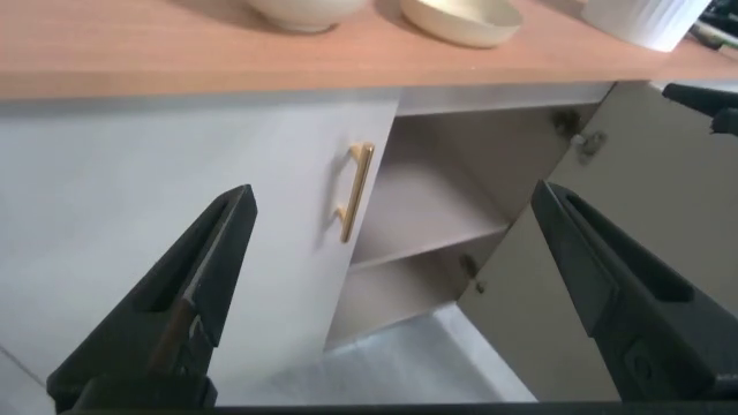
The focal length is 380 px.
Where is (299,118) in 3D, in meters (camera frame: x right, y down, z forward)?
(-0.056, -0.076, 0.310)

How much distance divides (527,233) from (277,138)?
1.873 ft

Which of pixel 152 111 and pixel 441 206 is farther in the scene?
pixel 441 206

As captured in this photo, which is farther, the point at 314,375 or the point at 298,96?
the point at 314,375

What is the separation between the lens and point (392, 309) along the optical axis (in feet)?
2.892

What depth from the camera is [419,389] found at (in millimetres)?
932

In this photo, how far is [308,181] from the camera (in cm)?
37.4

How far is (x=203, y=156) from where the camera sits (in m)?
0.297

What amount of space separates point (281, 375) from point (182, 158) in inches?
27.72

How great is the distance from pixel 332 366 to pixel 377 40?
789 millimetres

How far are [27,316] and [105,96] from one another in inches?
9.76

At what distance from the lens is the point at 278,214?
1.282 ft

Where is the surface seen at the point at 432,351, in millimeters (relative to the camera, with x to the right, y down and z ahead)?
(179, 380, 1013)

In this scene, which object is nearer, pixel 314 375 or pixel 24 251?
pixel 24 251

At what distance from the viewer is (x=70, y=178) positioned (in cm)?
26.0

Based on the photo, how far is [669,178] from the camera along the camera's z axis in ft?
1.682

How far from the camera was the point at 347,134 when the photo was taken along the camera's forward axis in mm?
348
